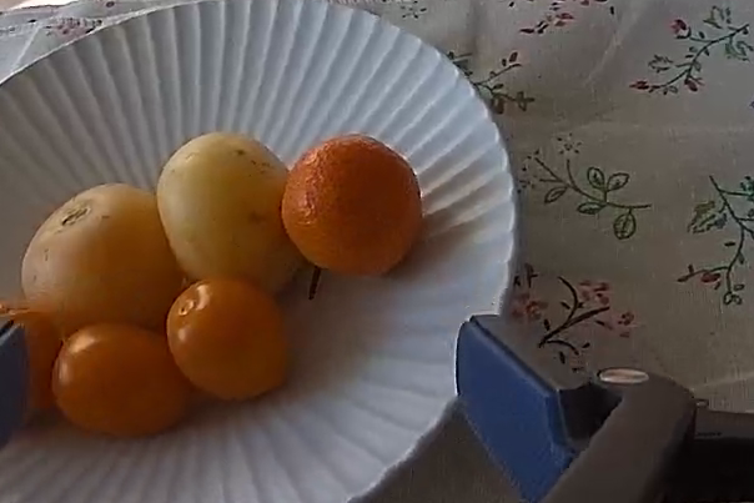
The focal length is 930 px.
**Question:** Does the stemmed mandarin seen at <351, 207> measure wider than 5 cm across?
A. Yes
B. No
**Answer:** B

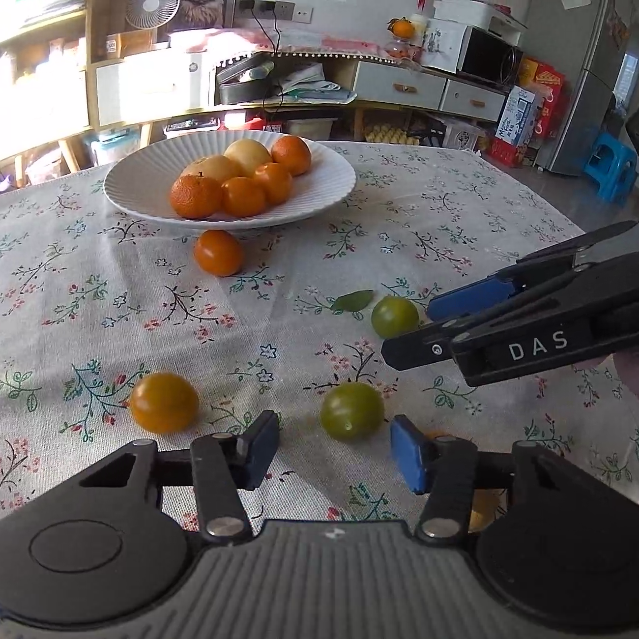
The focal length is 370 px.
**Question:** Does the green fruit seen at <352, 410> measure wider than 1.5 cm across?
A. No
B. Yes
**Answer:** B

